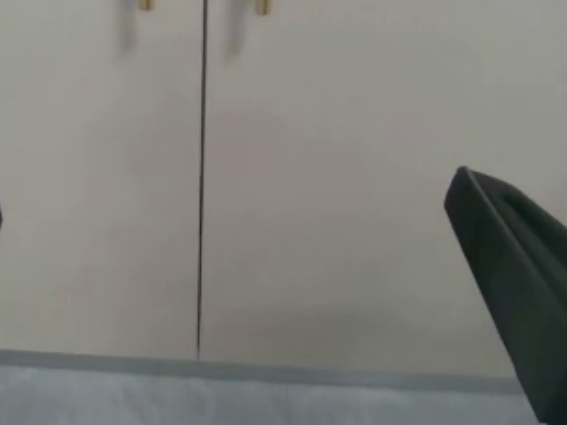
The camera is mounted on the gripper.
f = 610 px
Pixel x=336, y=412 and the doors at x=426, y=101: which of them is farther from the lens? pixel x=336, y=412
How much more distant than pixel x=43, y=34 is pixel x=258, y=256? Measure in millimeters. 167
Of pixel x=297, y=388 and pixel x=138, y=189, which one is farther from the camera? pixel x=297, y=388
